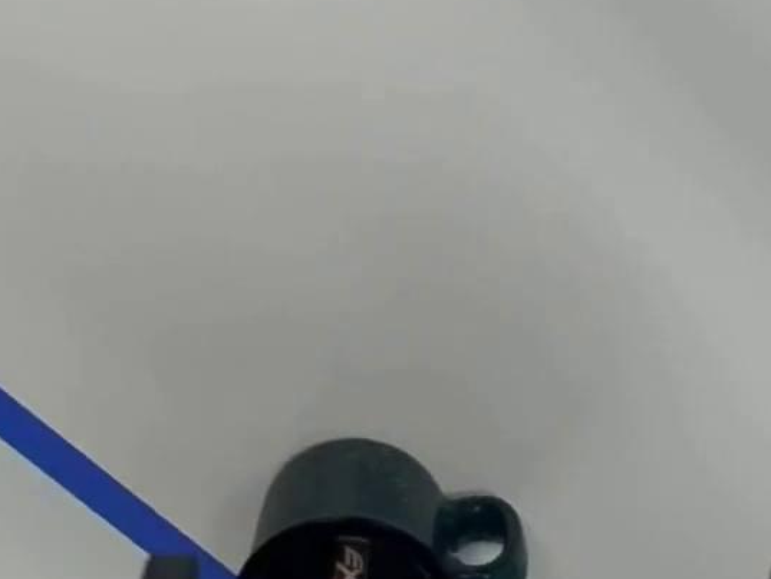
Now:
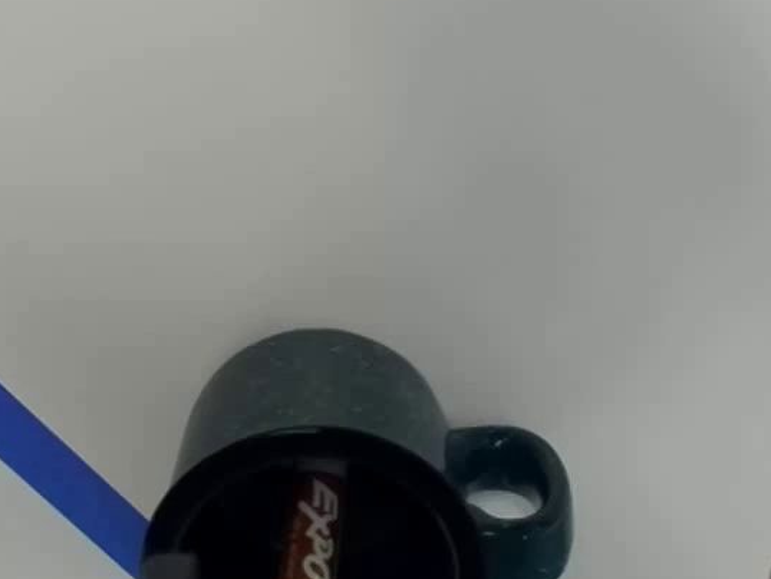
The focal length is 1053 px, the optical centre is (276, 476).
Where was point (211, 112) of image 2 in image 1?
[258, 306]
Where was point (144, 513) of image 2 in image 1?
[234, 576]
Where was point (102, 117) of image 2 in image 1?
[186, 315]
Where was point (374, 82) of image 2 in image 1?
[363, 278]
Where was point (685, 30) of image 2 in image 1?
[568, 228]
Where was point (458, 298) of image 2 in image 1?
[439, 411]
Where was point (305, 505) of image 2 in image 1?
[339, 564]
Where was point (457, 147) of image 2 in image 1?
[424, 314]
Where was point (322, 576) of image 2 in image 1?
out of view
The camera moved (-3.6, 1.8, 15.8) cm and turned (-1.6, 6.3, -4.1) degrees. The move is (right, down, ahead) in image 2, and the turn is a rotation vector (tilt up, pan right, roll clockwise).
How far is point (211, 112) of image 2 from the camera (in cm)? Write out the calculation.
Match in image 1: (258, 306)
Lens distortion: small
Without the rotation = (258, 306) rotated by (1.6, -6.3, 4.1) degrees = (155, 269)
Shift in y = 269 - 112 = 157 px
Pixels from centre = 269 - 476 = -207 px
Depth = (focal length * move down - pixels from centre * move ahead) / shift = (1053 * 1.8 - (-207) * 15.8) / 157 = (1895.4 - (-3270.6)) / 157 = 5166 / 157 = 32.9 cm
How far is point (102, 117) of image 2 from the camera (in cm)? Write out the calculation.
Match in image 1: (186, 315)
Lens distortion: small
Without the rotation = (186, 315) rotated by (1.6, -6.3, 4.1) degrees = (80, 272)
Shift in y = 272 - 117 = 155 px
Pixels from centre = 272 - 476 = -204 px
Depth = (focal length * move down - pixels from centre * move ahead) / shift = (1053 * 1.8 - (-204) * 15.8) / 155 = (1895.4 - (-3223.2)) / 155 = 5118.6 / 155 = 33.0 cm
